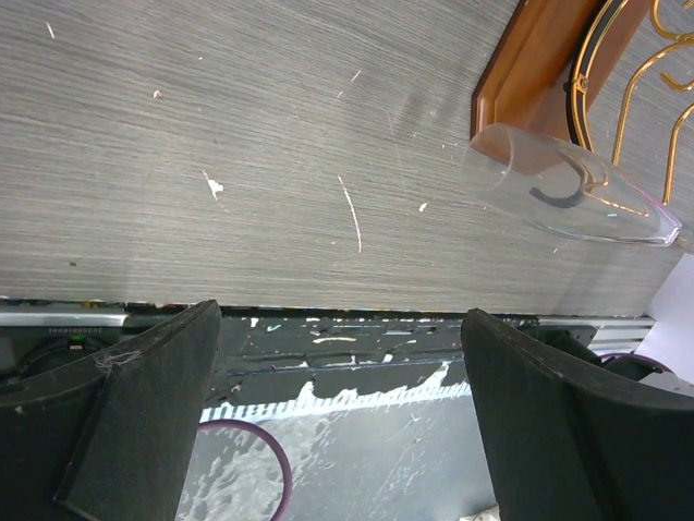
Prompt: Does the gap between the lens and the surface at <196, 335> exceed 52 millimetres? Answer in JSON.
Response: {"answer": true}

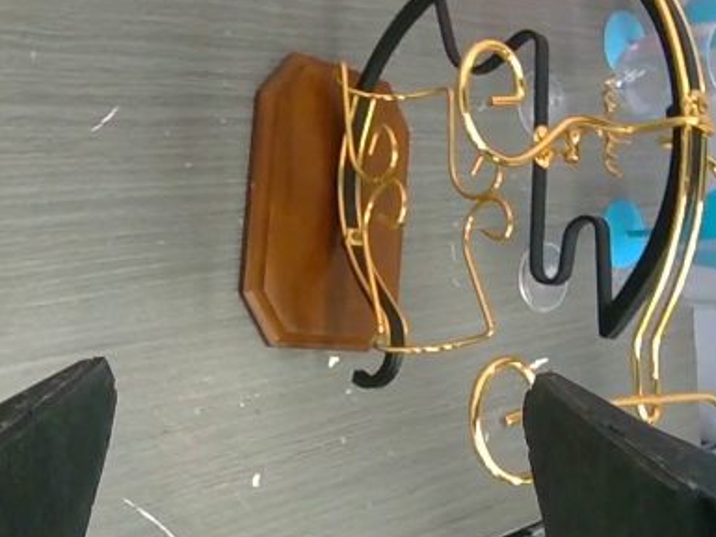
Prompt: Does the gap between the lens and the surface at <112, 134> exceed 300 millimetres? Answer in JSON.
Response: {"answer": true}

